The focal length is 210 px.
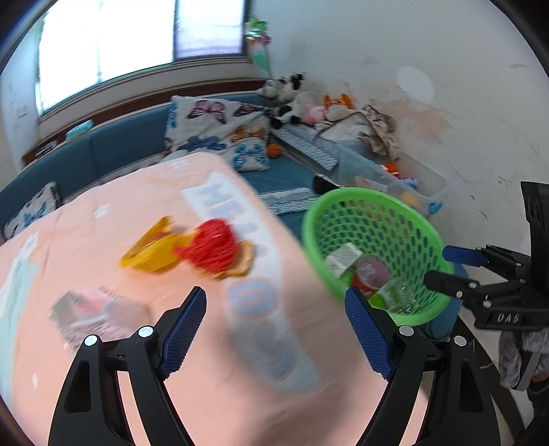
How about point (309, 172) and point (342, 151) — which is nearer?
point (342, 151)

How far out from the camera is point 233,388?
0.505ft

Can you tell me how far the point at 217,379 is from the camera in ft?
0.520

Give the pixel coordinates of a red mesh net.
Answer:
(213, 247)

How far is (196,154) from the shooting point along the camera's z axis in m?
0.486

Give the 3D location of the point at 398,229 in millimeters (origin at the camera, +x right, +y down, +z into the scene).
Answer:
(256, -7, 379)

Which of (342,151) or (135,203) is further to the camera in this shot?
(342,151)

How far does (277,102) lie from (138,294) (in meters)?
1.328

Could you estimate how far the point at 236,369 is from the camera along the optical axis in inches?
6.63

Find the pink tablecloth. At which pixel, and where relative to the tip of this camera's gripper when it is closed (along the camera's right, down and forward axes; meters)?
(102, 226), offset (-0.310, -0.047, 0.159)

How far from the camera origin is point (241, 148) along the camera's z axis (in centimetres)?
103.0

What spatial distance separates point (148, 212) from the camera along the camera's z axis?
321mm

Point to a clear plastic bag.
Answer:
[86,315]

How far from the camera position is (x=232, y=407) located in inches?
5.51

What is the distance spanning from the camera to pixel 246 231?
302 millimetres

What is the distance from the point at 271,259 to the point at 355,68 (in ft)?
3.585

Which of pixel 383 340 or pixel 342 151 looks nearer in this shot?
pixel 383 340

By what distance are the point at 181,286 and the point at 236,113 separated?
1082 mm

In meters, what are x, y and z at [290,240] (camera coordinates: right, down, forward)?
(0.024, 0.010, 0.295)

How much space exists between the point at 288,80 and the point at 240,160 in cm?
65.9

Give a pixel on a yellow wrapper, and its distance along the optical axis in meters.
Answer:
(151,250), 0.213 meters
